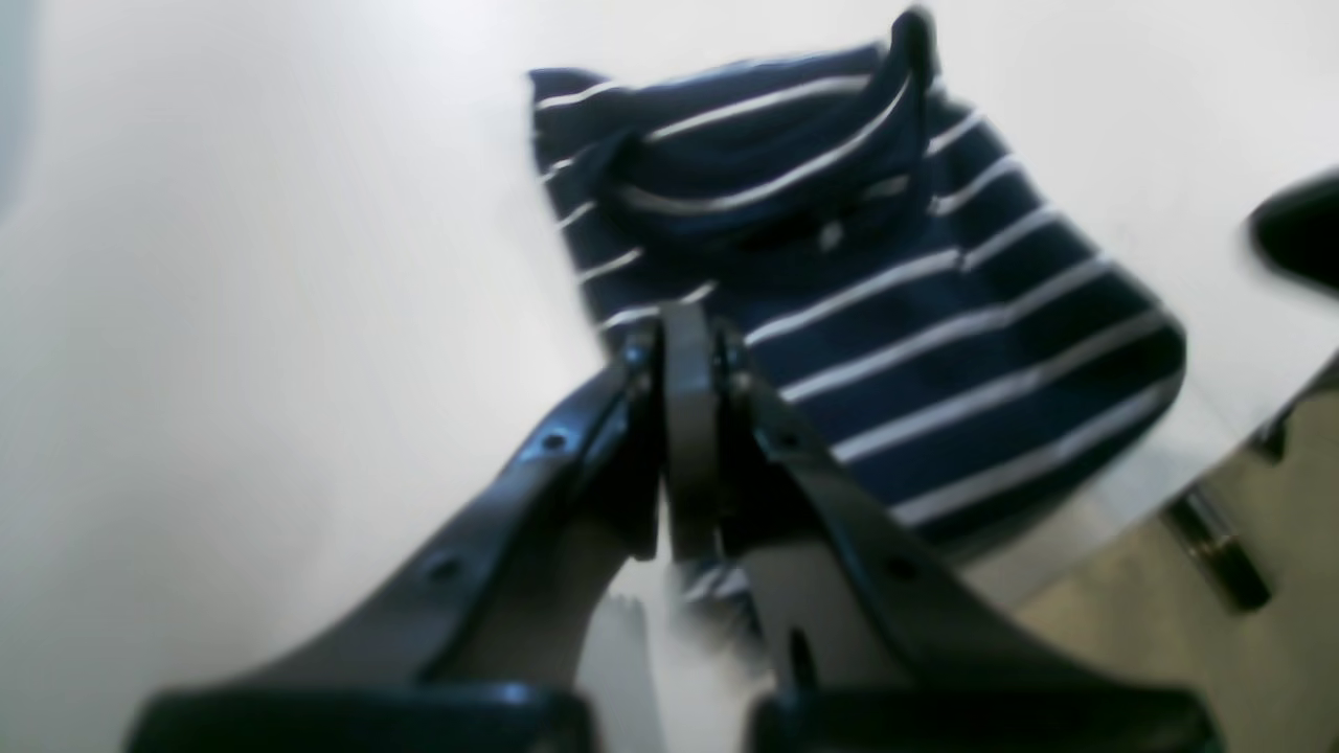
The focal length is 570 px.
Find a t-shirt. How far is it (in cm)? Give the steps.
Pixel: (792, 191)
Endpoints: (685, 78), (1036, 508)
Size in the image = √((1036 - 685)² + (508 - 78)²) = 555 px
Physical size ≈ 22.6 cm
Distance from the camera = focal length × physical size / size in the image = 570 × 22.6 / 555 = 23.2 cm
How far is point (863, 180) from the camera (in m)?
0.243
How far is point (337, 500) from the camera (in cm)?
18.9
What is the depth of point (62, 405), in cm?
18.6
